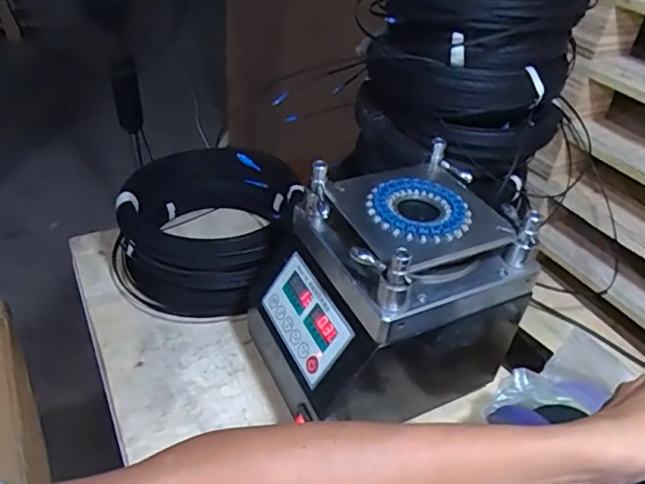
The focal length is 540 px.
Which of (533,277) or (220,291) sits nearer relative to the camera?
(533,277)

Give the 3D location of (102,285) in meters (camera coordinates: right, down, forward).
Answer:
(-0.359, 0.071, 0.886)

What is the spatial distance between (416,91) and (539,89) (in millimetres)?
187

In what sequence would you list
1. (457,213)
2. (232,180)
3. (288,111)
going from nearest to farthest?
(457,213)
(232,180)
(288,111)

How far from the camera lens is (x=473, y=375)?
75.8cm

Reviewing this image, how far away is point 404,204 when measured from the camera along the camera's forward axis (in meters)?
0.653

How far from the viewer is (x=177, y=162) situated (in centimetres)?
94.8

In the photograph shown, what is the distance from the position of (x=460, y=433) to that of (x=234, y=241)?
51.7cm

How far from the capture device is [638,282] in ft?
3.464

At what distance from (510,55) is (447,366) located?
1.541 ft

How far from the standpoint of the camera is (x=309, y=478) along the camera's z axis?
11.17 inches

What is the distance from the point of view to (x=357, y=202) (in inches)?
25.55

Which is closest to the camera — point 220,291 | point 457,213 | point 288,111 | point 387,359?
point 457,213

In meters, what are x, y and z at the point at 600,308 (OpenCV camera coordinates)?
(0.586, 0.140, 1.142)

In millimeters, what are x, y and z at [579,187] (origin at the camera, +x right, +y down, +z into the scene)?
(492, -105, 1039)

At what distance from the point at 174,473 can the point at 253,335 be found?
21.44 inches

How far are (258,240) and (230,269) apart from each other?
5.9 centimetres

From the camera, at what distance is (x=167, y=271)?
2.595ft

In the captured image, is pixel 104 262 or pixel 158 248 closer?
pixel 158 248

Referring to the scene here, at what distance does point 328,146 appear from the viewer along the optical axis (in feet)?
5.582

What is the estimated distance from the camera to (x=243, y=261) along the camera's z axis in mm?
786

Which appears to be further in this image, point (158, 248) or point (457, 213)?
point (158, 248)

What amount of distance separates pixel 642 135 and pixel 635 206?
140mm
